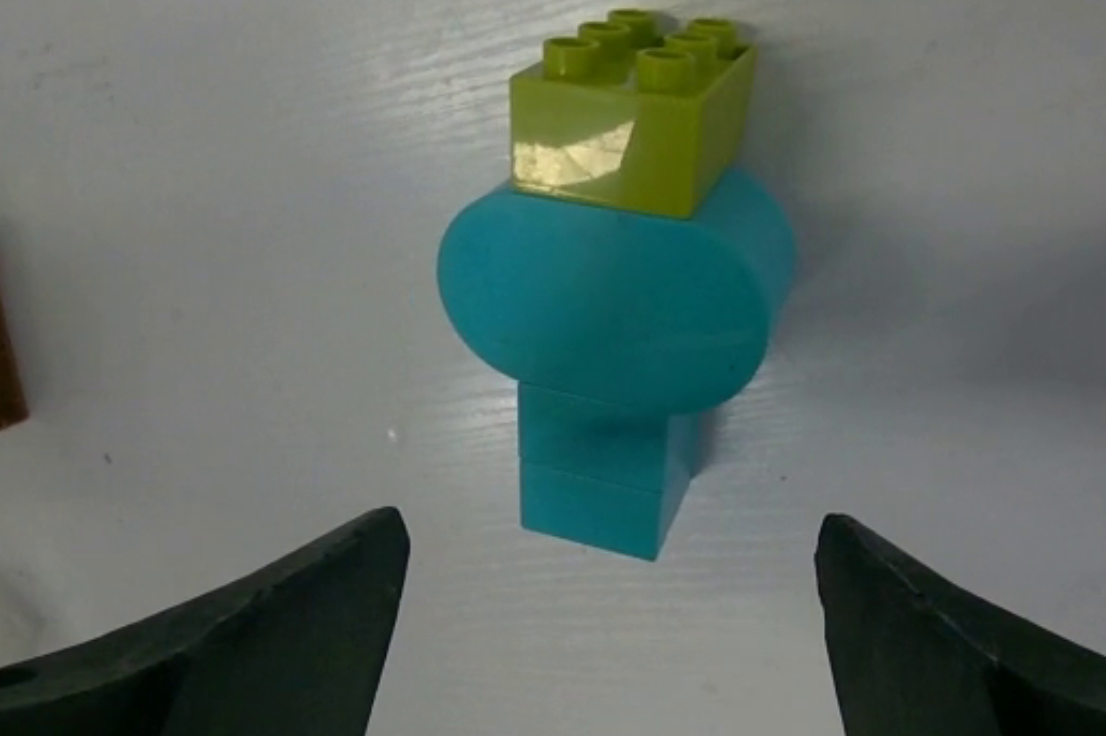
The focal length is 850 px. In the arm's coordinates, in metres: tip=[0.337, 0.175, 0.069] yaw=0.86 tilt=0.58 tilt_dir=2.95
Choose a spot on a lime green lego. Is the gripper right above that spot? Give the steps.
Lime green lego: at (628, 116)
Spot straight below the gripper: (644, 484)
Gap right in the image ~ 0.002 m
Gap up in the image ~ 0.069 m
Image right, in the arm's axes = (cos(yaw), sin(yaw)) = (cos(0.86), sin(0.86)) = (0.652, 0.758)
Image up, in the arm's axes = (-sin(yaw), cos(yaw)) = (-0.758, 0.652)
Move = gap right * image right + gap up * image up = 0.002 * (0.652, 0.758) + 0.069 * (-0.758, 0.652) = (-0.051, 0.047) m
Goal = tip + move = (0.337, 0.175) + (-0.051, 0.047) = (0.286, 0.222) m
Distance to move = sqrt((-0.051)**2 + 0.047**2) = 0.069 m
Lined up (within 0.02 m)? 0.069 >= 0.02, so no
